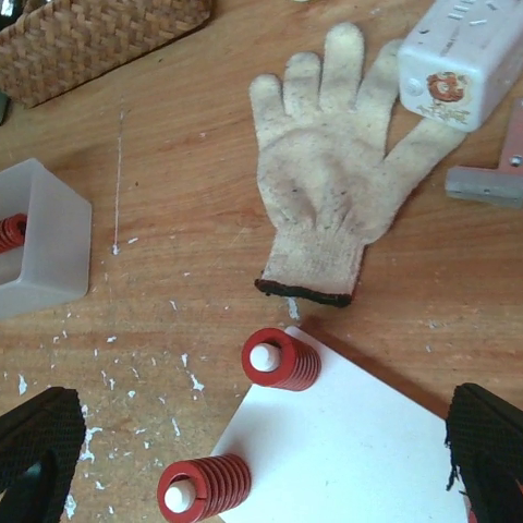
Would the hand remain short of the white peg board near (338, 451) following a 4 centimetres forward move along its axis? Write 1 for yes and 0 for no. 1
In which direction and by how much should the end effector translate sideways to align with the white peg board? 4.1 centimetres right
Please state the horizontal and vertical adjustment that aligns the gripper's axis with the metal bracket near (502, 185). 13.5 centimetres right, then 0.1 centimetres up
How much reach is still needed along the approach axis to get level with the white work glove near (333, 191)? 21.3 centimetres
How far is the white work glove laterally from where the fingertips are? 4.5 centimetres right
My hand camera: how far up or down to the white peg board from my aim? 13.1 centimetres down
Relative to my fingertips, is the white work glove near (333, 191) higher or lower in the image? higher
